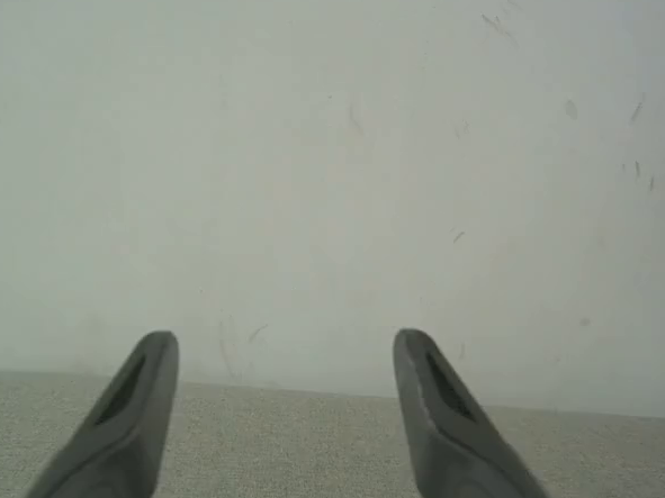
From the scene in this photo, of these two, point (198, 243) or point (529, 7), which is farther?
point (198, 243)

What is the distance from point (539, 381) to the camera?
62.2cm

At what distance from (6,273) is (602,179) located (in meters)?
0.611

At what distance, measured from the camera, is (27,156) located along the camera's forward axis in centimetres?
52.7

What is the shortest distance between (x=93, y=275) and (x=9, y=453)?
0.810 feet

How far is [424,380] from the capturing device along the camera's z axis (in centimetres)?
9.0

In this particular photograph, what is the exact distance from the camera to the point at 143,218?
55.2 cm

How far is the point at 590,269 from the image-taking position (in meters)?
0.581

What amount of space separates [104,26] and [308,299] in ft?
1.064

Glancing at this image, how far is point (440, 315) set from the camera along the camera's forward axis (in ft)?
1.944

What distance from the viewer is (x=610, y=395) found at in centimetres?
63.0

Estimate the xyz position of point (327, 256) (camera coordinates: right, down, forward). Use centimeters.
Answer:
(-0.7, 0.9, 57.0)

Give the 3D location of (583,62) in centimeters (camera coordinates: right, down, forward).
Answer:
(22.5, -16.9, 51.8)

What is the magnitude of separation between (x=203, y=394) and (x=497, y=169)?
343mm

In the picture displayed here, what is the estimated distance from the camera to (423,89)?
0.521 metres

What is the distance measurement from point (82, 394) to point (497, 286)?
40.9cm

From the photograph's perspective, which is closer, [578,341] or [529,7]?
[529,7]

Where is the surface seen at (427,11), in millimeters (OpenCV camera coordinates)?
(81, -209, 501)

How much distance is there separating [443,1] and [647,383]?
0.463m

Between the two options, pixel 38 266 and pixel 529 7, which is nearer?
pixel 529 7

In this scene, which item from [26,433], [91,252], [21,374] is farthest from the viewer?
[91,252]

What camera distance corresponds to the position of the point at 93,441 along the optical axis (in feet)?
0.244

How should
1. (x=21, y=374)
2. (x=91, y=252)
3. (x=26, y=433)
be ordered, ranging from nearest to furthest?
1. (x=26, y=433)
2. (x=21, y=374)
3. (x=91, y=252)
